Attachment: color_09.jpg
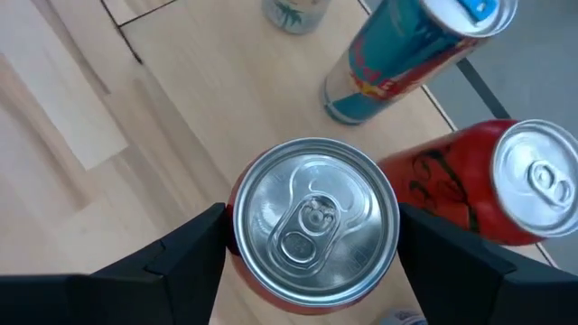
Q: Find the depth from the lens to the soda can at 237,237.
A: 0.091 m
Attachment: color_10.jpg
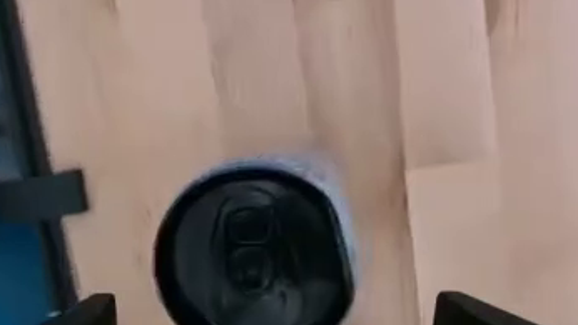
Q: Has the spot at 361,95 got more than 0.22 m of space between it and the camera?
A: yes
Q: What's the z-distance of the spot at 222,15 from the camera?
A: 0.286 m
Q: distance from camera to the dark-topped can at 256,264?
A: 0.136 m
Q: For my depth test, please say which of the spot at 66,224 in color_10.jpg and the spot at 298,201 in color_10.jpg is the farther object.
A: the spot at 66,224 in color_10.jpg
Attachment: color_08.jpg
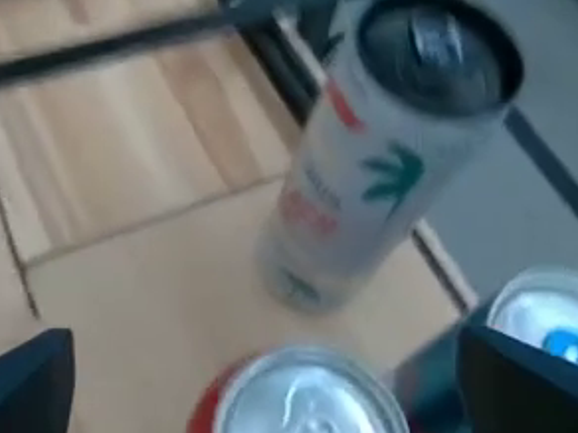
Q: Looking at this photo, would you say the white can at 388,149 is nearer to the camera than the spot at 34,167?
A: yes
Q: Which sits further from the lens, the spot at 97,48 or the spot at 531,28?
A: the spot at 531,28
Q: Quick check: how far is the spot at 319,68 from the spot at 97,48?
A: 0.272 m
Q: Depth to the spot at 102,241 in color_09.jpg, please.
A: 0.245 m
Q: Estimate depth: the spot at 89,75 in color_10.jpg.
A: 0.294 m
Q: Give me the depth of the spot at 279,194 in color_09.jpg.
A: 0.099 m
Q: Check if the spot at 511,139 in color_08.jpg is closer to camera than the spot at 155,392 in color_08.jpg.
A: no
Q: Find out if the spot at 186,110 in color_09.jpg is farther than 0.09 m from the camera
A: yes
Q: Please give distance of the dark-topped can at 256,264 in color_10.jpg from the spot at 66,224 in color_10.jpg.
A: 0.204 m
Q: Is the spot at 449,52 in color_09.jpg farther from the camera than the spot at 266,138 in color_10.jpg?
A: no
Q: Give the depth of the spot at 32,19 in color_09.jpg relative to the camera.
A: 0.263 m
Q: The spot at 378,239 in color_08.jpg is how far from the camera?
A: 0.259 m
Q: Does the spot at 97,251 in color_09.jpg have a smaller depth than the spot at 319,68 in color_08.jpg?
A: yes
